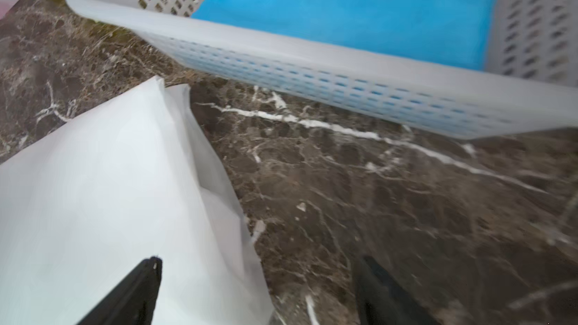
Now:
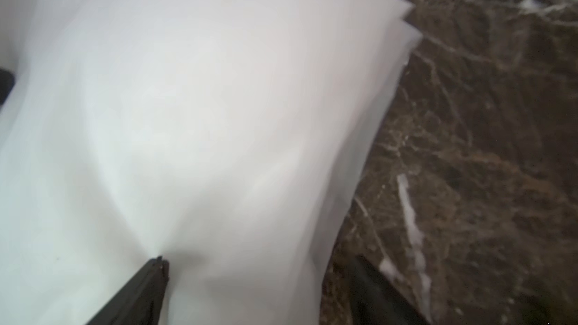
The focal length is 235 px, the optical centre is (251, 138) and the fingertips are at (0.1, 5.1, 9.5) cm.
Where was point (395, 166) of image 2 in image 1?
[303, 289]
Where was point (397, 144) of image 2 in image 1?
[303, 272]
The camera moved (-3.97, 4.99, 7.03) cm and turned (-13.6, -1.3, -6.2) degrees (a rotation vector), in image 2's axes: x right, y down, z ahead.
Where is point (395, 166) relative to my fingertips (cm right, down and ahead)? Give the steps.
In image 1: (303, 289)
Lens distortion: small
With the camera's turn undone = (303, 289) rotated by (13.6, 1.3, 6.2) degrees = (290, 224)
Shift in x = 290 - 395 = -105 px
Pixels from centre = 290 - 251 = 39 px
Depth = (focal length * move right - pixels from centre * move ahead) / shift = (235 * (-3.97) - 39 * 7.03) / (-105) = (-932.95 - 274.17) / (-105) = -1207.12 / (-105) = 11.5 cm
Right of the camera = (x - centre x) * depth / focal length = (395 - 251) * 11.5 / 235 = 7.0 cm
Down from the camera = (y - centre y) * depth / focal length = (166 - 138) * 11.5 / 235 = 1.4 cm
Offset = (right, down, depth) - fingertips = (7.0, 1.4, 11.5) - (0.1, 5.1, 9.5) = (6.9, -3.7, 2.0) cm
Would closing now pinch that exact spot? no
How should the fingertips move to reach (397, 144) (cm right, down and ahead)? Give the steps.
In image 1: (303, 272)
Lens distortion: small
With the camera's turn undone = (303, 272) rotated by (13.6, 1.3, 6.2) degrees = (293, 211)
Shift in x = 293 - 397 = -104 px
Pixels from centre = 293 - 251 = 42 px
Depth = (focal length * move right - pixels from centre * move ahead) / shift = (235 * (-3.97) - 42 * 7.03) / (-104) = (-932.95 - 295.26) / (-104) = -1228.21 / (-104) = 11.8 cm
Right of the camera = (x - centre x) * depth / focal length = (397 - 251) * 11.8 / 235 = 7.3 cm
Down from the camera = (y - centre y) * depth / focal length = (144 - 138) * 11.8 / 235 = 0.3 cm
Offset = (right, down, depth) - fingertips = (7.3, 0.3, 11.8) - (0.1, 5.1, 9.5) = (7.2, -4.8, 2.3) cm
Would closing now pinch that exact spot? no
